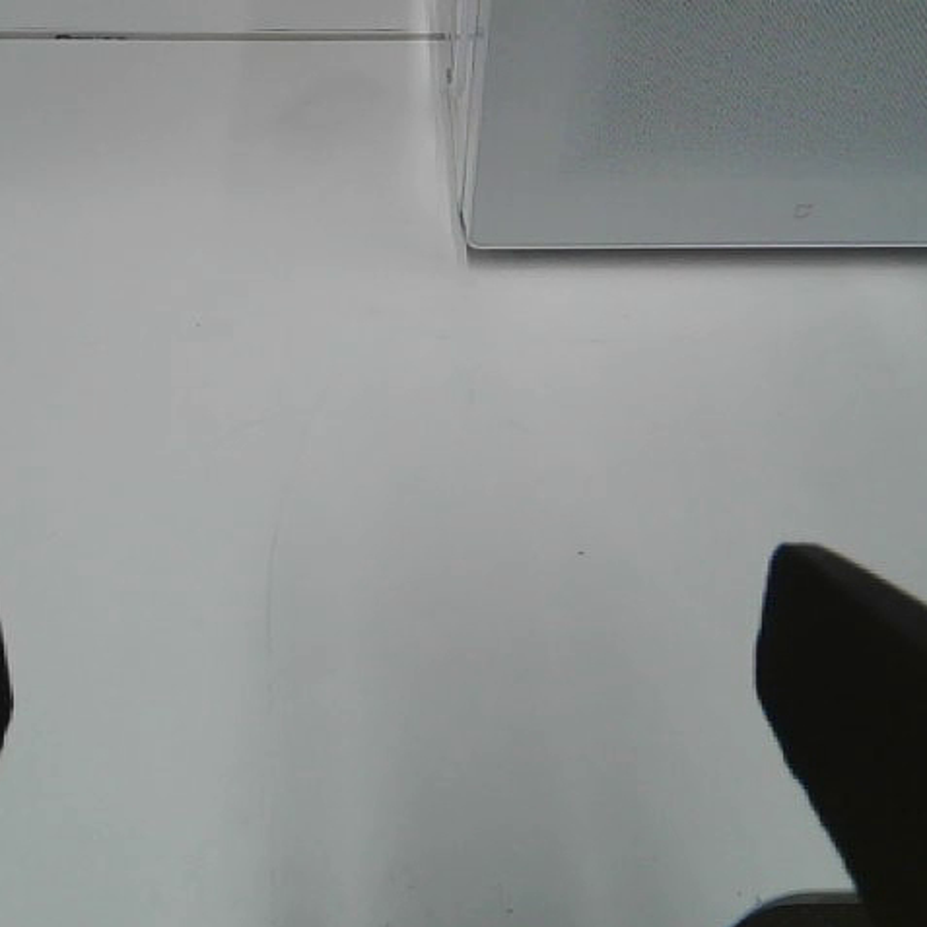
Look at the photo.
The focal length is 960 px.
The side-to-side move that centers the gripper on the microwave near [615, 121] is 11.8 centimetres right.
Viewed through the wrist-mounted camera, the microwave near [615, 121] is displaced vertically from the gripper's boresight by 4.3 centimetres up.
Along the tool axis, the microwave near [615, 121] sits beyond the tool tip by 39.0 centimetres.
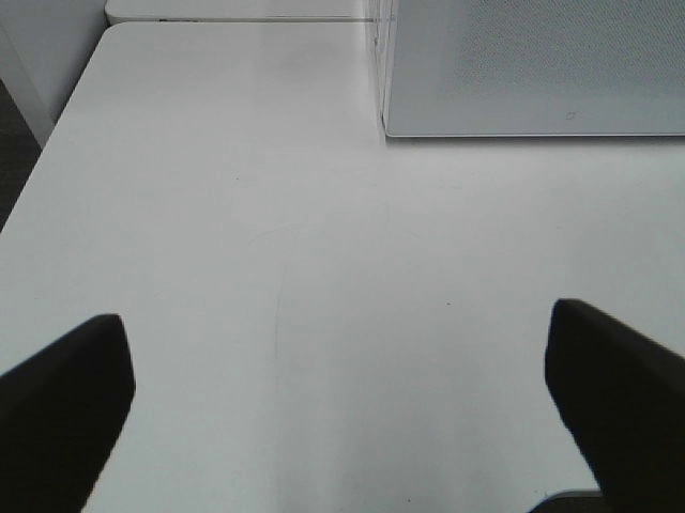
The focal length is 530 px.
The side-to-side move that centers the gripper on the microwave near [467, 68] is 11.9 centimetres right.
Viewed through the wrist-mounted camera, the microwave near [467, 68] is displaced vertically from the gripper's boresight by 4.2 centimetres up.
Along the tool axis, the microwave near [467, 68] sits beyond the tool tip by 39.2 centimetres.
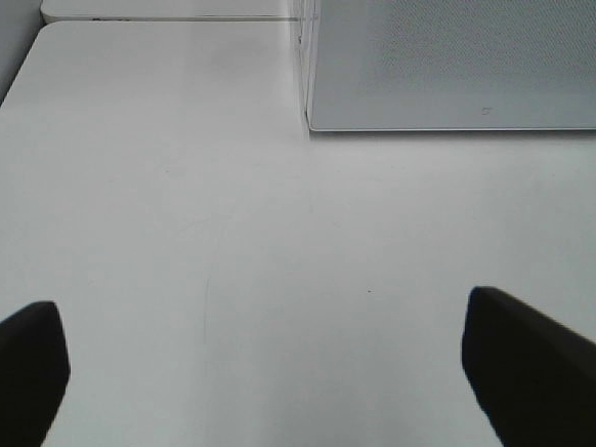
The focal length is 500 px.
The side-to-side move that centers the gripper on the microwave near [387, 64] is 11.8 centimetres right.
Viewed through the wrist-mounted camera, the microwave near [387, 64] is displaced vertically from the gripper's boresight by 4.3 centimetres up.
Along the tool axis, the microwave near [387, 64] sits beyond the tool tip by 39.1 centimetres.
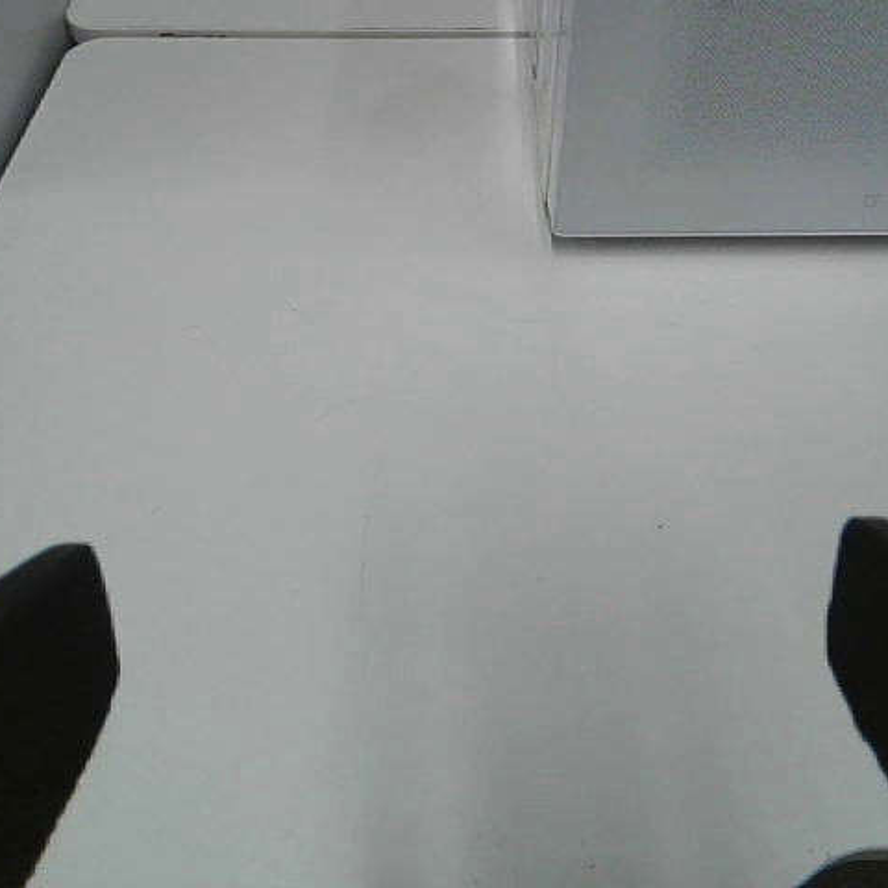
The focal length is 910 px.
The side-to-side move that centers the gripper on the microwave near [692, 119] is 11.9 centimetres right.
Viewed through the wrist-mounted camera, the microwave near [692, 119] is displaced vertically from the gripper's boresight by 4.2 centimetres up.
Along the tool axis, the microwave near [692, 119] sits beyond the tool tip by 39.2 centimetres.
